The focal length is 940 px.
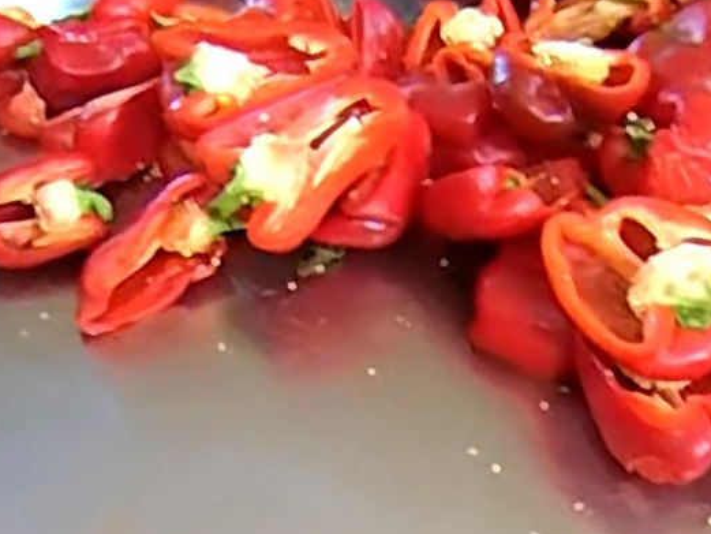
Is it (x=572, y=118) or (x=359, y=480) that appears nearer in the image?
(x=359, y=480)

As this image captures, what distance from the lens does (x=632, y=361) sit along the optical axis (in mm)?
451

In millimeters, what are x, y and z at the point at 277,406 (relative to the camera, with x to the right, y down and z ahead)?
(-43, 76, 515)

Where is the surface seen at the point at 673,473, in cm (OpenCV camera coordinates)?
(14.5, 9.4, 42.6)

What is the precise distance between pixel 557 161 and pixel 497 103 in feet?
0.178

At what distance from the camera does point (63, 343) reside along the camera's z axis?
0.546 metres

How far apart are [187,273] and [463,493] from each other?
21.7cm

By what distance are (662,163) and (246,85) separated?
0.250 meters

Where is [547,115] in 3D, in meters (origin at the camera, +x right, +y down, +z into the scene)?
(0.120, -0.095, 0.595)

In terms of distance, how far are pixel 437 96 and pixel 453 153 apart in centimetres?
3.8

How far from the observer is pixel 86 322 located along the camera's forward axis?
0.545 meters

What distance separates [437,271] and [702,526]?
0.723 ft

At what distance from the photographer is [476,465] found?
467 mm

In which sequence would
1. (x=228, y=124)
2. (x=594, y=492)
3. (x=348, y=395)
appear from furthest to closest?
(x=228, y=124), (x=348, y=395), (x=594, y=492)

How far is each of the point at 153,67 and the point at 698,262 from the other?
1.330 ft

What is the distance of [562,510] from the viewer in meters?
0.444

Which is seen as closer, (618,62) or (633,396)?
(633,396)

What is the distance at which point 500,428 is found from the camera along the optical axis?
487 mm

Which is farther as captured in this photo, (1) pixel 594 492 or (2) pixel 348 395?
(2) pixel 348 395

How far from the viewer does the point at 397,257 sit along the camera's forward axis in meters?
0.588

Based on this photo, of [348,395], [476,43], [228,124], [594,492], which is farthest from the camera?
[476,43]

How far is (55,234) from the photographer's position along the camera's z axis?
58.3 cm

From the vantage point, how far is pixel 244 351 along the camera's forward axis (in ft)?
1.797
